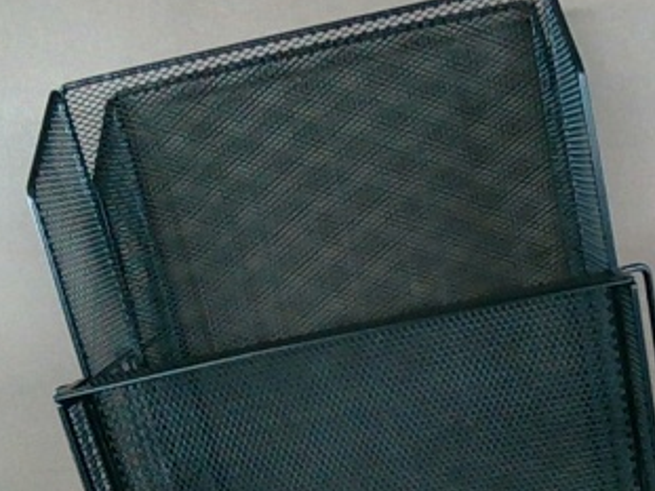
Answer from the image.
[INFO] pixel (x=639, y=270) distance from viewpoint (centimeters): 33
[INFO] lens-to-pixel (x=289, y=167) distance (centimeters): 48
[INFO] depth reading for pixel (x=546, y=256) (centimeters): 47
